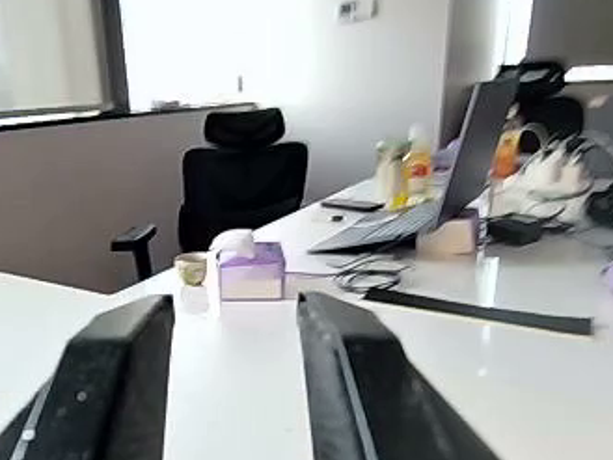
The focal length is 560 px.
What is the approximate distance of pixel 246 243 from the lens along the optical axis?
800 millimetres

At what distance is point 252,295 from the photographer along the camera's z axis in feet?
2.548

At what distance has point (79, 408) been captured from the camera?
6.1 centimetres

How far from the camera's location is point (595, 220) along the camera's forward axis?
104.6 centimetres

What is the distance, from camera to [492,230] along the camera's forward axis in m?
1.001

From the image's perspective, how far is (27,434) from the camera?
59 mm

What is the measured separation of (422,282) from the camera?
82.0 cm

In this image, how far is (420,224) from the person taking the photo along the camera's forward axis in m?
0.956
